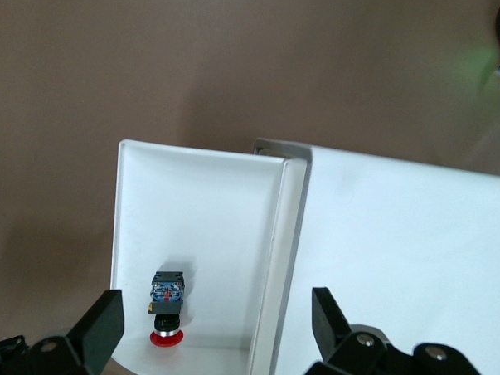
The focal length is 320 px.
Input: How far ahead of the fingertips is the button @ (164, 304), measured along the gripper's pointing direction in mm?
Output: 190
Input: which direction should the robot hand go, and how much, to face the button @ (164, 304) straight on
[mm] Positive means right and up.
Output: [-71, -108]
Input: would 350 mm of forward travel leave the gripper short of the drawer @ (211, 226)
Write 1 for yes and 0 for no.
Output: 0
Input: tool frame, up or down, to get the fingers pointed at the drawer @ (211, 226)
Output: down
